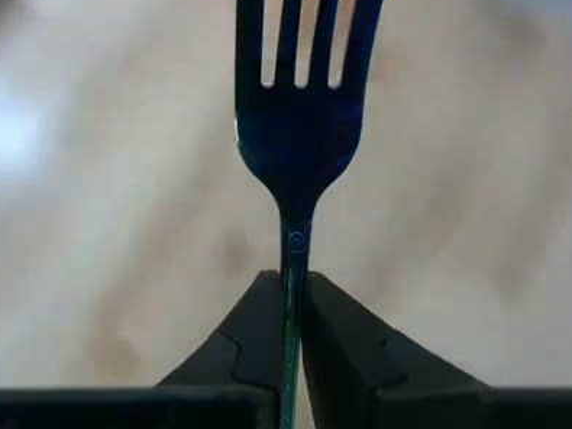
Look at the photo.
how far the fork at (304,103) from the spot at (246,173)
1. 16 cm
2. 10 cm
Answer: 1.
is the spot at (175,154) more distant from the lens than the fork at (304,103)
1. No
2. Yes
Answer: 2.
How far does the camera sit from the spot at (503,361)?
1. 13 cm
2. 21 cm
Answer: 2.
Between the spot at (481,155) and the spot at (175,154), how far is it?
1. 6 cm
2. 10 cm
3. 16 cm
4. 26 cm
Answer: 3.
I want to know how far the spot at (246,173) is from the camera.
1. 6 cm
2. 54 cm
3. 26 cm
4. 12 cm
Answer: 3.
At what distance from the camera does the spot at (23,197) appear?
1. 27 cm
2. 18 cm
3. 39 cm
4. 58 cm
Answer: 1.
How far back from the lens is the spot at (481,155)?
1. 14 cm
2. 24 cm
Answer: 2.
